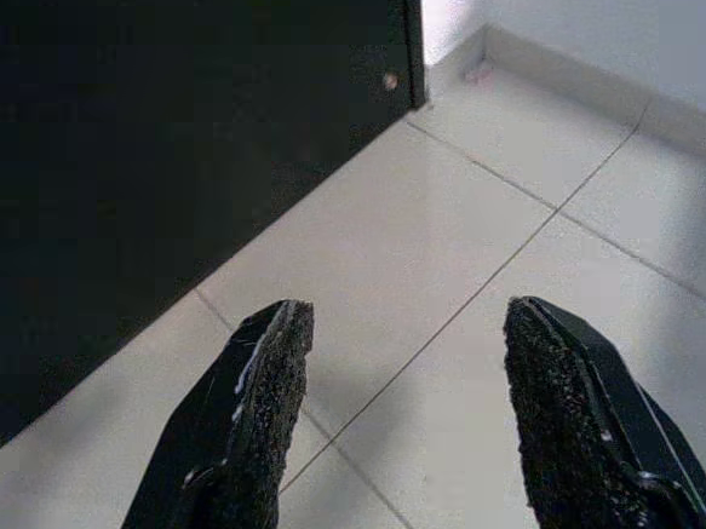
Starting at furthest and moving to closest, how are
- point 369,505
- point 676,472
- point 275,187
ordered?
point 275,187 → point 369,505 → point 676,472

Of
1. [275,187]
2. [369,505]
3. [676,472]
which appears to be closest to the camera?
[676,472]

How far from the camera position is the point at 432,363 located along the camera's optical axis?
0.816 meters

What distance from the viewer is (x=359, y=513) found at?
72.5 cm

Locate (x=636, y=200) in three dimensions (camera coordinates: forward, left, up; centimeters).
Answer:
(90.5, -52.7, 12.0)

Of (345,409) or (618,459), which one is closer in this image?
(618,459)

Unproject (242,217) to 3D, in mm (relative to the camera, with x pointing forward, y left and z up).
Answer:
(928, 209, 92)

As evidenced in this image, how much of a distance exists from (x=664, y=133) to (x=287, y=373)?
1.090m

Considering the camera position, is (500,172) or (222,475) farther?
(500,172)

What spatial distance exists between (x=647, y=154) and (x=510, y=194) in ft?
0.925

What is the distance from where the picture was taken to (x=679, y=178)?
0.912 metres

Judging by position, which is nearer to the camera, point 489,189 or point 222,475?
point 222,475

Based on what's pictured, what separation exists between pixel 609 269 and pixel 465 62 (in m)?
0.579

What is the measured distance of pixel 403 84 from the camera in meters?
1.022

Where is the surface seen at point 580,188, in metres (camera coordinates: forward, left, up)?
(0.935, -0.437, 0.148)

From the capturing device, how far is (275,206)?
0.979m

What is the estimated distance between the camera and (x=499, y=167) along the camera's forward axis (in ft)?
3.242

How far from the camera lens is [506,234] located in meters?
0.909

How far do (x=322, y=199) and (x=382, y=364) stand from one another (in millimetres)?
377

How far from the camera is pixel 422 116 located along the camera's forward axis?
1.098 m

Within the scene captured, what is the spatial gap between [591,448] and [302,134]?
0.890m

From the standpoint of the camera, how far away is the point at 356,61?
2.922ft

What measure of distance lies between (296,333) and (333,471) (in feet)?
2.372
